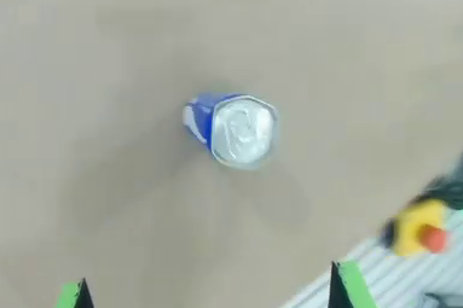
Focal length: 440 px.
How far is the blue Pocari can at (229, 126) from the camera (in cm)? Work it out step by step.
Physical span ≈ 4.9 cm
Endpoints: (228, 165), (230, 94)
Apparent span = √((230 - 228)² + (165 - 94)²) = 71 px
Depth = focal length · physical span / apparent span = 440 · 4.9 / 71 = 30.4 cm
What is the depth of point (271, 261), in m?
0.464
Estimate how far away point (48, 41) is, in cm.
38.6
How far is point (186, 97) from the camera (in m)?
0.418
